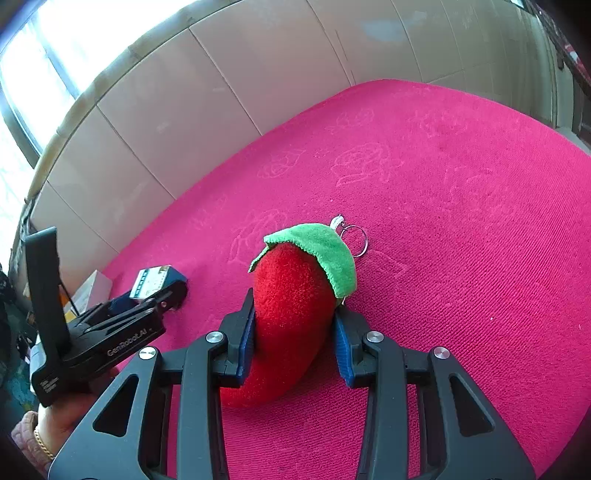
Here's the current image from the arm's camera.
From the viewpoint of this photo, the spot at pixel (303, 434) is eighty-four millimetres away.
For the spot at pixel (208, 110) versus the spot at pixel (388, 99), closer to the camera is the spot at pixel (388, 99).
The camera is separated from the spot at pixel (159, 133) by two hundred ninety-seven millimetres.
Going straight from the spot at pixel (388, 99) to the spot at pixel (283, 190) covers two hundred nine millimetres.
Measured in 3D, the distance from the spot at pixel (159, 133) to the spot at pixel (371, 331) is three hundred ninety-four millimetres.
